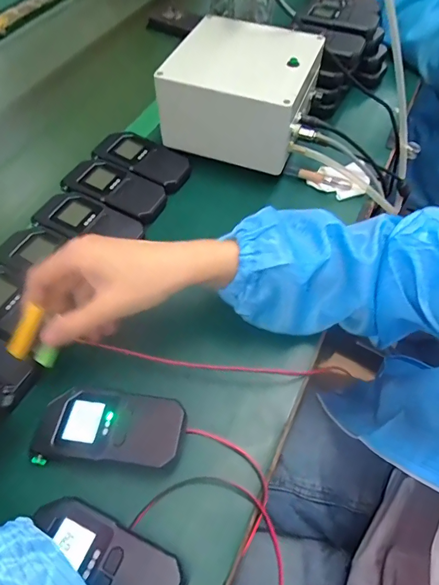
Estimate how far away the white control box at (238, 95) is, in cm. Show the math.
Edges: (158, 68), (307, 107)
Physical size ≈ 19.4 cm
Size in pixels = √((307 - 158)² + (107 - 68)²) = 154 px
Focal length ≈ 400 px
Depth = focal length · physical size / size in pixels = 400 · 19.4 / 154 = 50.4 cm
